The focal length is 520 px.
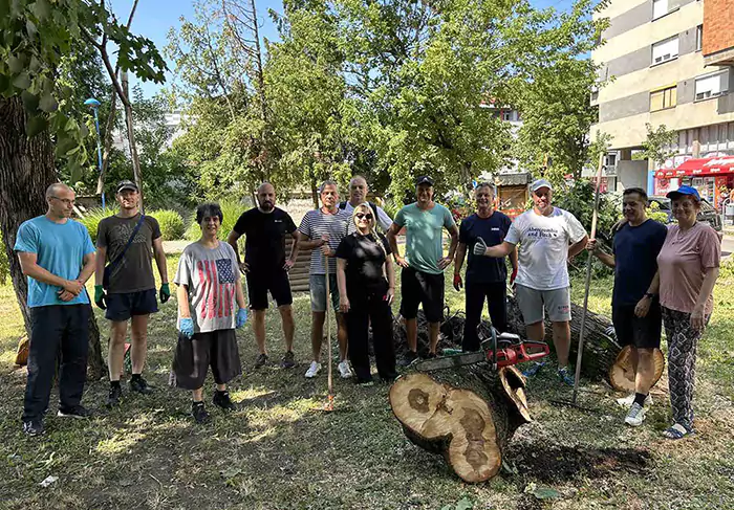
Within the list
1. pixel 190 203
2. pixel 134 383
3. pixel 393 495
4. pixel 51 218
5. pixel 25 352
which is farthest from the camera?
pixel 190 203

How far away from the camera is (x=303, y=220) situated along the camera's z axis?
5.18 m

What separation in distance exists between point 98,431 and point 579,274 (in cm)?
885

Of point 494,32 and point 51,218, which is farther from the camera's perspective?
point 494,32

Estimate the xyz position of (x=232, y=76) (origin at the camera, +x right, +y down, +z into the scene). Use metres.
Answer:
(-5.01, -6.63, 19.33)

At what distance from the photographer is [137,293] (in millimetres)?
4637

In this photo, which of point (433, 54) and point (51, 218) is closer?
point (51, 218)

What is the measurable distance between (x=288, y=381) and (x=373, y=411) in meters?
1.15

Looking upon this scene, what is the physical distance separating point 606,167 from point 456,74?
85.7 ft

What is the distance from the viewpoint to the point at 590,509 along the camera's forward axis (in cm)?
298

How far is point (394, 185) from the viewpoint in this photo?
17297 mm

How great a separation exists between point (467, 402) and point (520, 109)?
1836 cm

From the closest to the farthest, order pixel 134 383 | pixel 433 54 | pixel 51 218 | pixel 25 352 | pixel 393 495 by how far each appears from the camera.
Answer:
pixel 393 495 < pixel 51 218 < pixel 134 383 < pixel 25 352 < pixel 433 54

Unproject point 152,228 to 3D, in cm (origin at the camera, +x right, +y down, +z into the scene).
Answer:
(-199, -24, 481)

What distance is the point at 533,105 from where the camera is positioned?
31.0m

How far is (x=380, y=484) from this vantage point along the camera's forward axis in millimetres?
3283

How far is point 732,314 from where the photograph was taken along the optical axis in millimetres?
7254

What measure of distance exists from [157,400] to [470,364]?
289 cm

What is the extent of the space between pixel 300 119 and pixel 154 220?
15287mm

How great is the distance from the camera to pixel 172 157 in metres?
30.4

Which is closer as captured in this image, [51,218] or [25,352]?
[51,218]

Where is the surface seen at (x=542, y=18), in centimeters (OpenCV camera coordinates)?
(517, -697, 1528)

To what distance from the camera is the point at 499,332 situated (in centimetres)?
512
